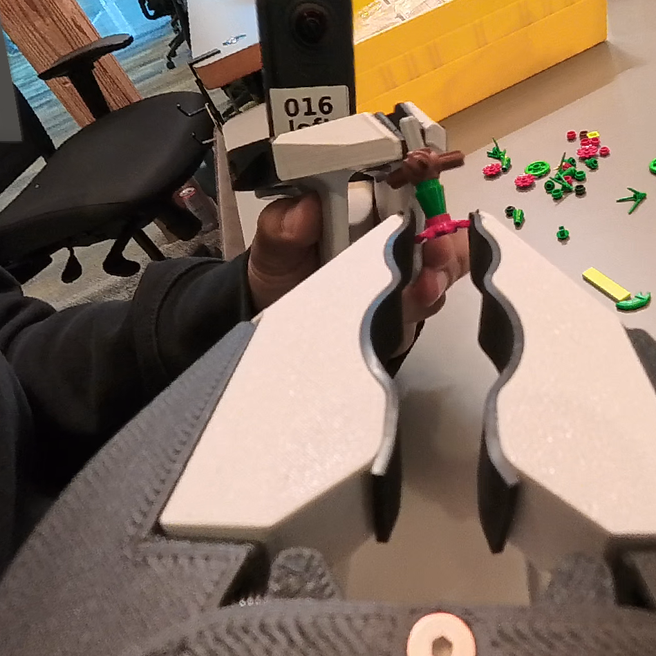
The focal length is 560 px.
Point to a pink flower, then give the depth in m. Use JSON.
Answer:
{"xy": [441, 228], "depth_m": 0.147}

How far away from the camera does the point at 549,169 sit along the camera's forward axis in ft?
1.256

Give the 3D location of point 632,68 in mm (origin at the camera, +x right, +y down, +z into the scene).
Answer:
(272, -234, 432)

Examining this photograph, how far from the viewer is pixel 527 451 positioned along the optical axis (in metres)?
0.071

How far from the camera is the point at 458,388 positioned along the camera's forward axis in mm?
293

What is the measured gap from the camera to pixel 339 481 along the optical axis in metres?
0.072

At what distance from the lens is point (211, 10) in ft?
3.399

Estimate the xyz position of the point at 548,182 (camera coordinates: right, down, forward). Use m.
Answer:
(0.158, -0.104, 0.366)

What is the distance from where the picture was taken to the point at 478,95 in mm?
499

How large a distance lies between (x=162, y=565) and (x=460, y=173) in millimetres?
415

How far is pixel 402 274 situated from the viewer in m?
0.126

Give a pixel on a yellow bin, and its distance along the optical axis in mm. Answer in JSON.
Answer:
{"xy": [499, 25], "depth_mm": 453}

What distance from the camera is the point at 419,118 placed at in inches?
5.90

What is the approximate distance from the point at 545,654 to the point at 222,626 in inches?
1.16
